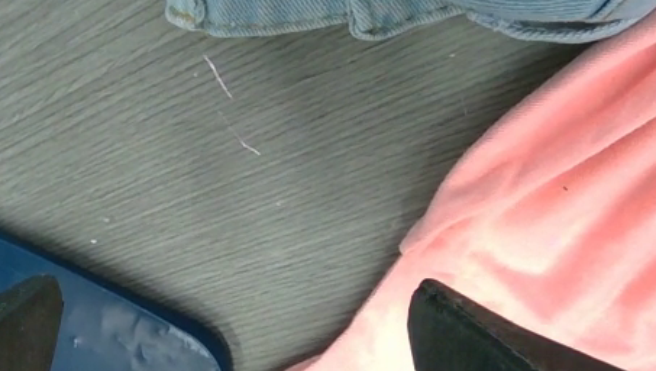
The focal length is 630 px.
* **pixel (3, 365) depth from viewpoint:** 107 mm
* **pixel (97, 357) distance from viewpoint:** 253 mm
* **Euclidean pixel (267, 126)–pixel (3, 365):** 126 mm
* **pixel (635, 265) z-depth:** 201 mm
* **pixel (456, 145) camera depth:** 207 mm
